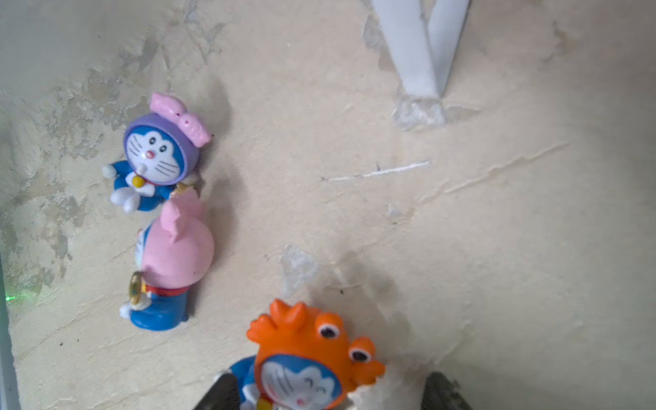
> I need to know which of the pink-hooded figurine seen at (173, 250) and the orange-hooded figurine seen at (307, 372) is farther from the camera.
the pink-hooded figurine
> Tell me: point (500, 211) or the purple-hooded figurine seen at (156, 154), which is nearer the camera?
point (500, 211)
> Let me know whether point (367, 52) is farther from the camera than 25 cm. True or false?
false
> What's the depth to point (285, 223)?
roughly 13.1 cm
